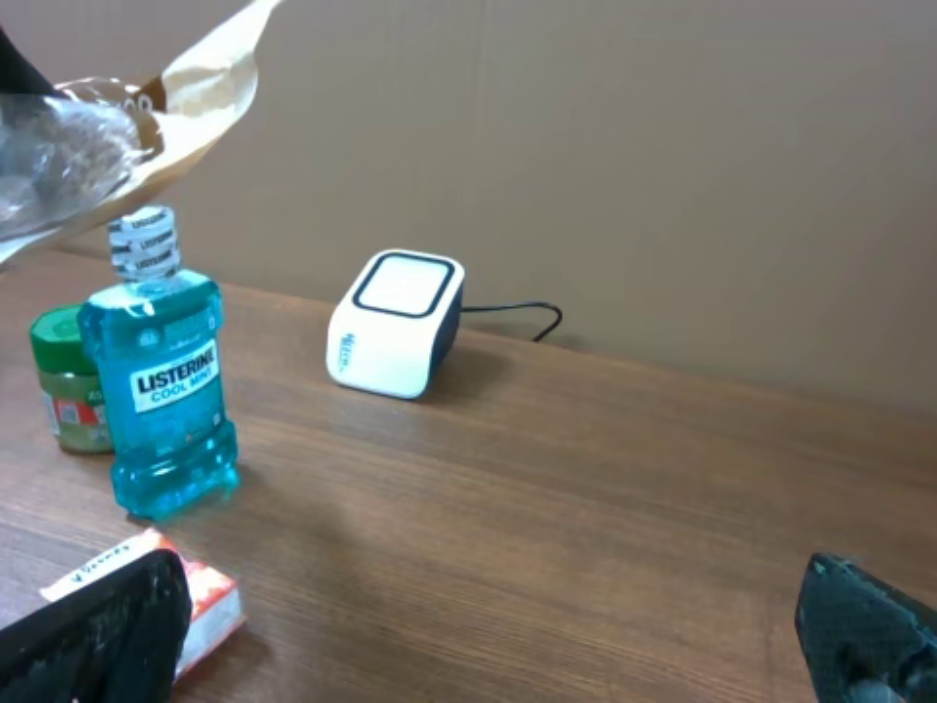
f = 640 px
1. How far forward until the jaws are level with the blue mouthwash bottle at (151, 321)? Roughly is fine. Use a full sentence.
Along the gripper's pointing direction, the blue mouthwash bottle at (151, 321) lies ahead of the fingertips by 23 centimetres.
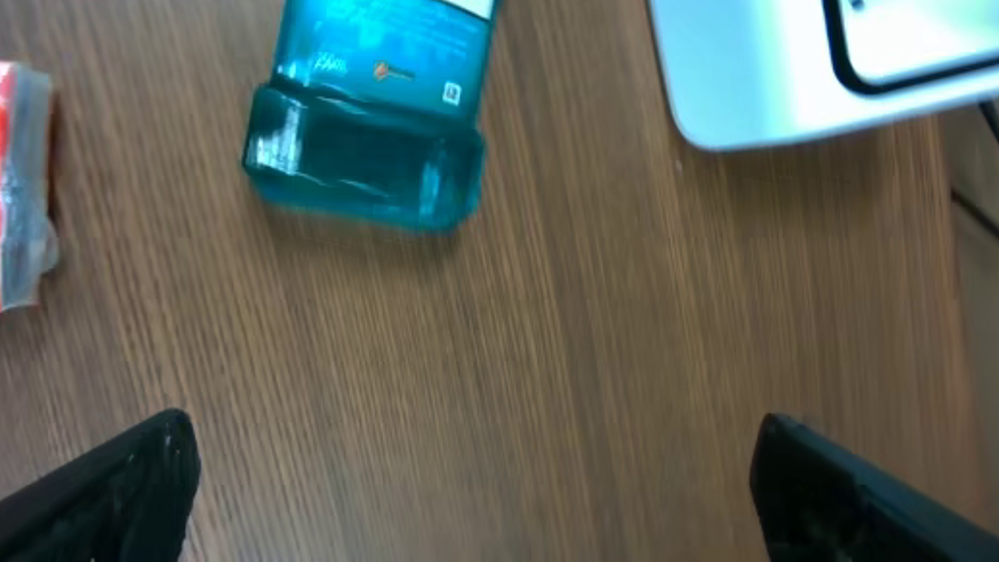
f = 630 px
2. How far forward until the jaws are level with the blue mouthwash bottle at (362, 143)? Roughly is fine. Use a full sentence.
Along the gripper's pointing direction, the blue mouthwash bottle at (362, 143) lies ahead of the fingertips by 12 centimetres.
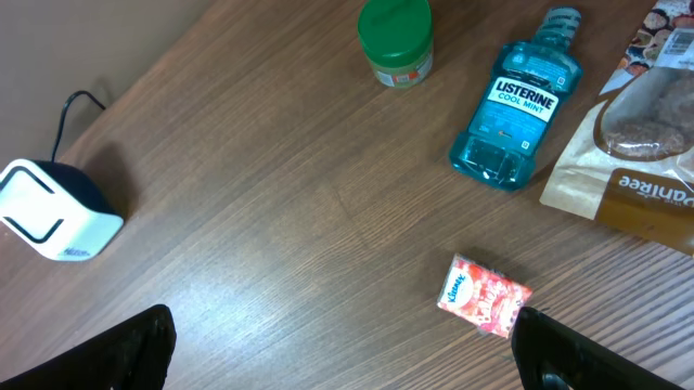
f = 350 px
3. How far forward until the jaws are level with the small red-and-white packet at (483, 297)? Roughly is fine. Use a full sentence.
Along the gripper's pointing direction, the small red-and-white packet at (483, 297) lies ahead of the fingertips by 18 centimetres.
